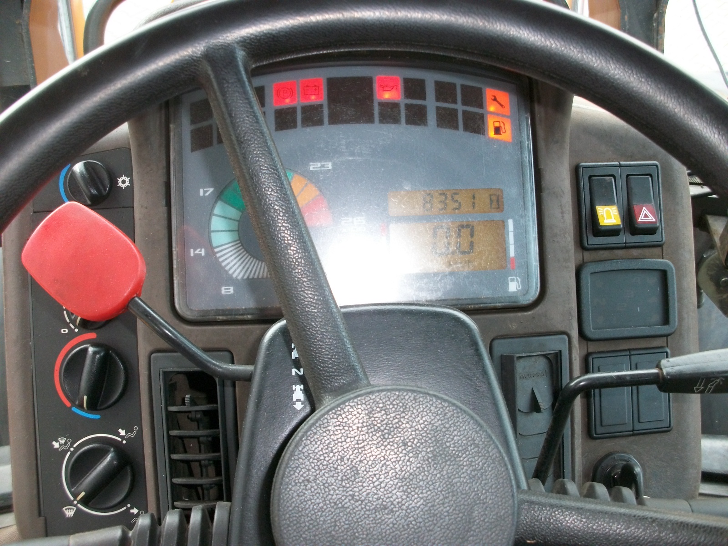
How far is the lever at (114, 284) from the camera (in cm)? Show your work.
Edge pixels: (67, 201), (248, 381)
Physical size ≈ 12.7 cm
Size in the image = √((248 − 67)² + (381 − 201)²) = 255 px
Focal length ≈ 740 px
Distance from the camera = focal length × physical size / size in the image = 740 × 12.7 / 255 = 36.9 cm
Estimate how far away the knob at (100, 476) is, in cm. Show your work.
Edge pixels: (66, 478), (133, 478)
Physical size ≈ 4.0 cm
Size in the image = 133 − 66 = 67 px
Distance from the camera = focal length × physical size / size in the image = 740 × 4.0 / 67 = 44.2 cm
